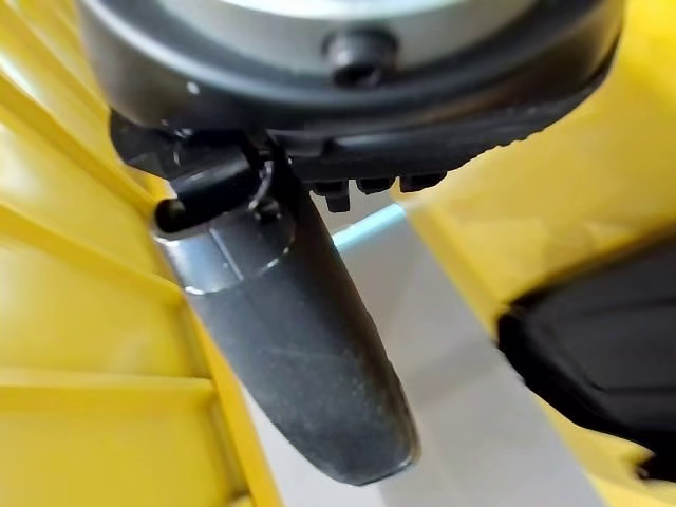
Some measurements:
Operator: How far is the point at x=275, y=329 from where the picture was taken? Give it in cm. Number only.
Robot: 6.9
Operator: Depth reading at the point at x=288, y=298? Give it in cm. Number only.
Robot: 6.8
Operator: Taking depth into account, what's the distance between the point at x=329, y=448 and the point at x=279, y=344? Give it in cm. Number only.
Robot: 3.4
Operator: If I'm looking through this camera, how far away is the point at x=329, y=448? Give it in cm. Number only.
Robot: 8.3
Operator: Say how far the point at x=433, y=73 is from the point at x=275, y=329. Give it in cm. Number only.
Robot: 5.5
